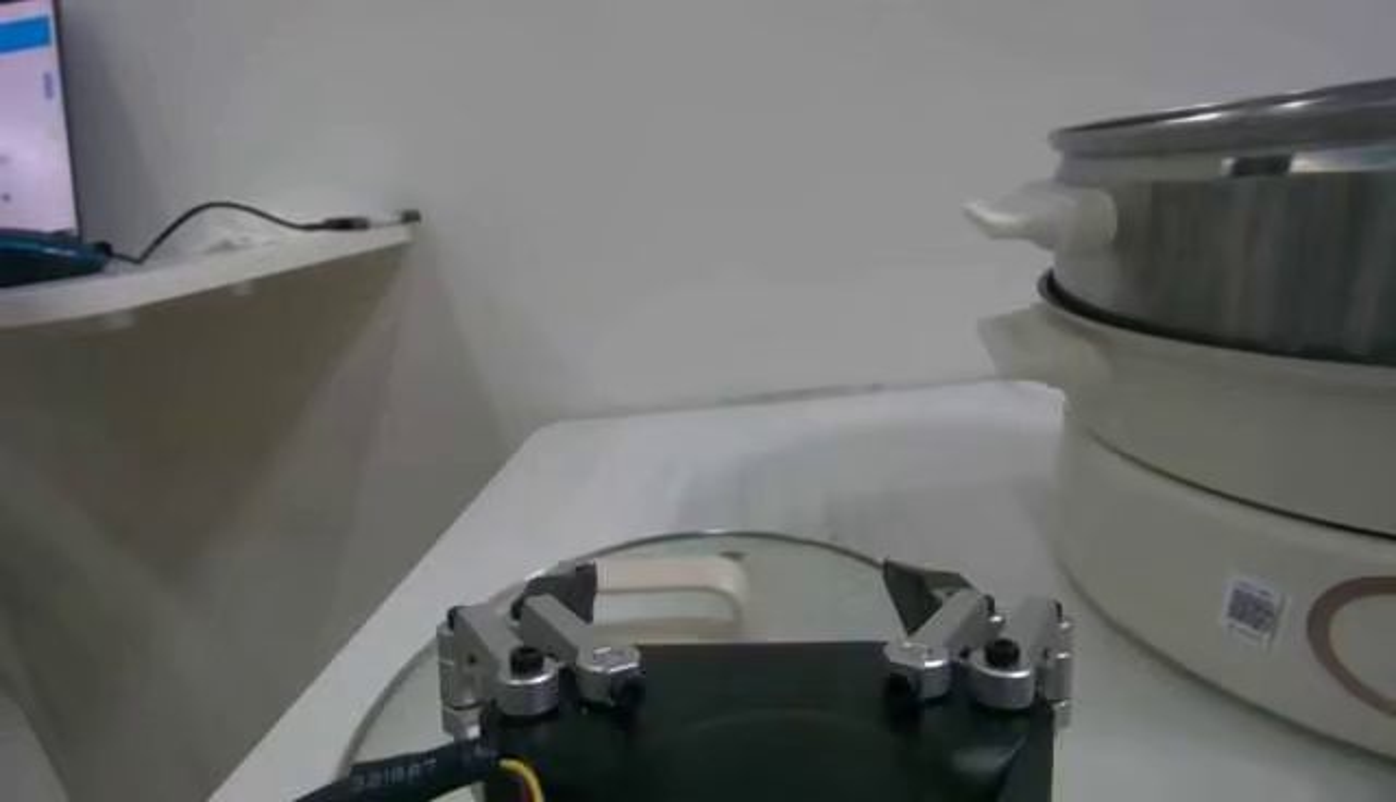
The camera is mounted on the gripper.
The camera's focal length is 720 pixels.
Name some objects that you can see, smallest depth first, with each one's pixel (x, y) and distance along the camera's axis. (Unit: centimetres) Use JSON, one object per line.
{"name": "stainless steel steamer pot", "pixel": [1266, 225], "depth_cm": 21.9}
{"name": "white electric cooker", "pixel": [1216, 317], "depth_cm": 23.8}
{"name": "white wall shelf", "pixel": [112, 295], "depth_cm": 39.7}

